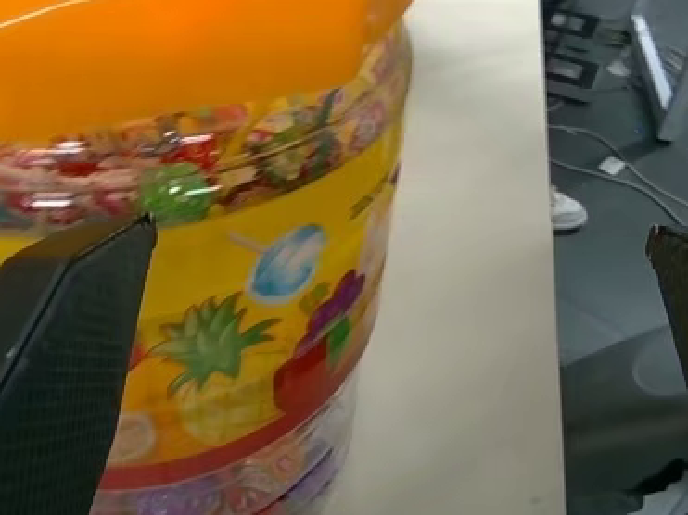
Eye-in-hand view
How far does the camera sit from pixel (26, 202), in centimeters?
I'd say 10.8 centimeters.
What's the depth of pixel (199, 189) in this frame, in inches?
It's 4.5 inches away.
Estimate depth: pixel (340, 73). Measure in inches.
Estimated at 4.5 inches.
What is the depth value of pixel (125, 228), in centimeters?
Maybe 9.3 centimeters.
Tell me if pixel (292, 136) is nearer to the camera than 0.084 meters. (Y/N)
N.
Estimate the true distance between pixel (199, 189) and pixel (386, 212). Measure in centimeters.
They're about 6.0 centimeters apart.
